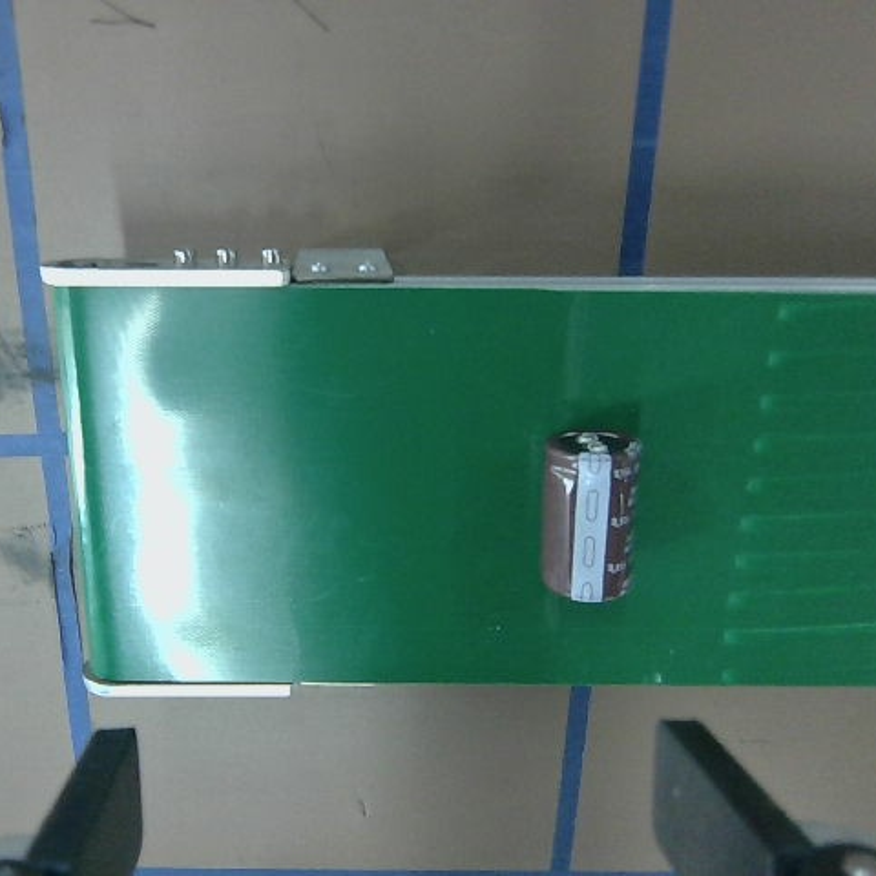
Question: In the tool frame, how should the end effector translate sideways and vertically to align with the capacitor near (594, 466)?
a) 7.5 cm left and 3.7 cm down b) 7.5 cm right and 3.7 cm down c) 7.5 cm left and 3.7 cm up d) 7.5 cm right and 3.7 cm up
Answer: d

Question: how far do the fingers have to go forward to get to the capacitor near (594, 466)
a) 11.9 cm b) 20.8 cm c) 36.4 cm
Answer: a

